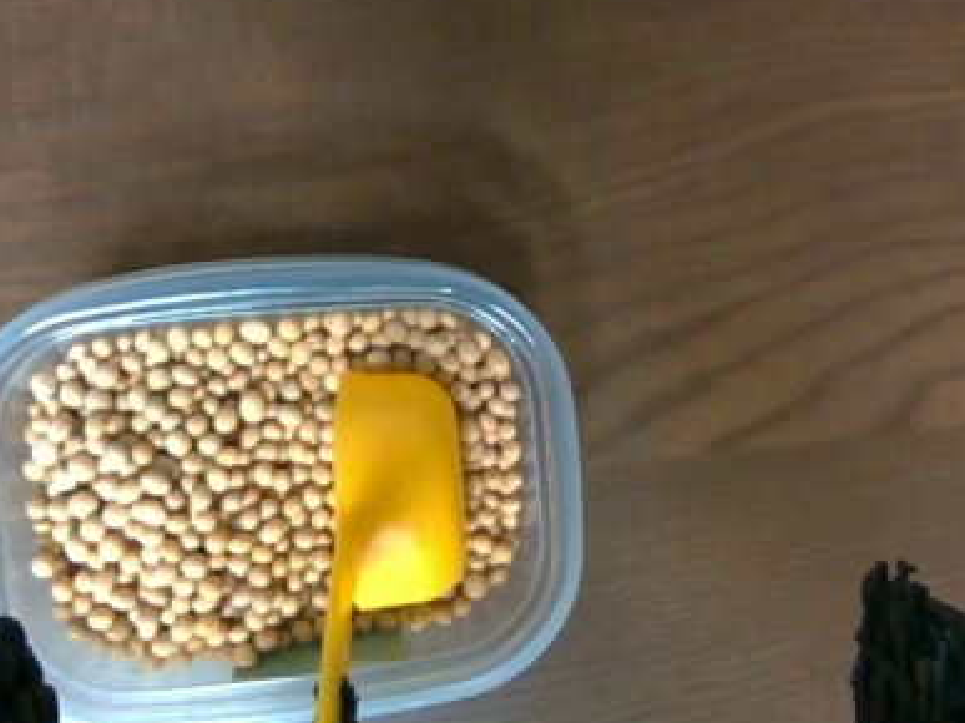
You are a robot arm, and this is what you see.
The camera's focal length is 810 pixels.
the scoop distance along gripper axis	12cm
